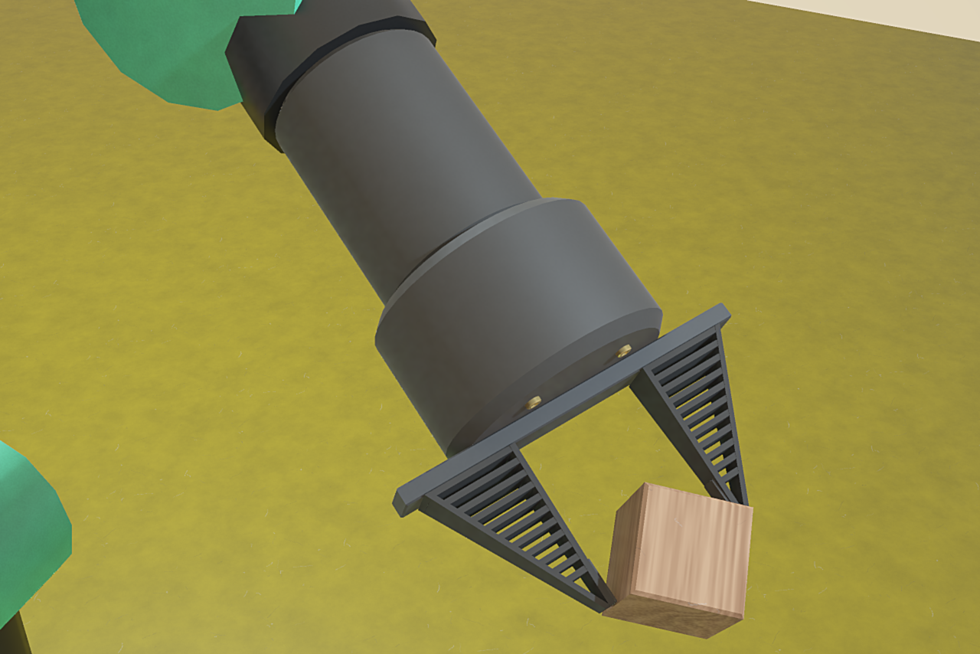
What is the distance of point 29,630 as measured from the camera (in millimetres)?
1951

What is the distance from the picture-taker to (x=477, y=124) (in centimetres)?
38.5

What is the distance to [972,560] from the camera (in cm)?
210.2

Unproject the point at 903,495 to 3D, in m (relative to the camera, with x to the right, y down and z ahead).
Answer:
(0.768, 0.312, 2.243)

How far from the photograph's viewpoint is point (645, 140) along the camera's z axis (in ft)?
11.595

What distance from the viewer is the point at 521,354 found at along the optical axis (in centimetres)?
34.2

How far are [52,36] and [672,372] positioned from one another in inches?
168.13

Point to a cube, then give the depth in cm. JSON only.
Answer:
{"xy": [679, 561], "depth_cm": 34.5}

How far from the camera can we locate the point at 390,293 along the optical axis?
377mm

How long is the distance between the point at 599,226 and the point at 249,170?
121.22 inches

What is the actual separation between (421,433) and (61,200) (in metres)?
1.396

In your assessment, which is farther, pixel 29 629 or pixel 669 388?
pixel 29 629

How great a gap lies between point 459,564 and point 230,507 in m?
0.443

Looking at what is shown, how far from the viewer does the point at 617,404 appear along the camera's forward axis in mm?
2467

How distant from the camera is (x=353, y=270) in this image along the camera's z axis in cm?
290.2

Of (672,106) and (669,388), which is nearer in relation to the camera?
(669,388)

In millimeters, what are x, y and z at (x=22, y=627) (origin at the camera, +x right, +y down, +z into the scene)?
(-220, 142, 569)

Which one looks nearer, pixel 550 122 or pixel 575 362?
pixel 575 362
